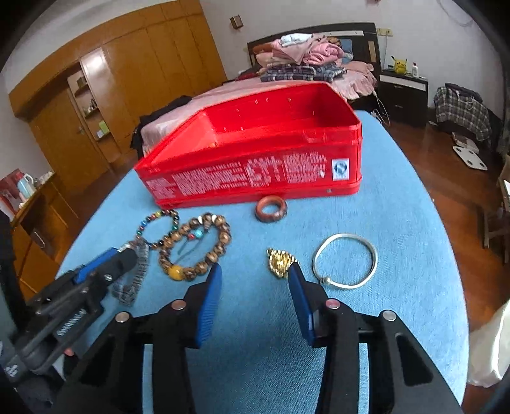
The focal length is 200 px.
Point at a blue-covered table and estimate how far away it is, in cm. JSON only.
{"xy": [398, 223], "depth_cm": 13.1}
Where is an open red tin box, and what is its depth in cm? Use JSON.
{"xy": [255, 159], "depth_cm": 16.0}
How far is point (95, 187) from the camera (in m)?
2.344
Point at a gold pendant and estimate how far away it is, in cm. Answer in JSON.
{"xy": [281, 262], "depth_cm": 13.8}
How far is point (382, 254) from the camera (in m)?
0.119
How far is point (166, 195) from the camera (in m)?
0.214
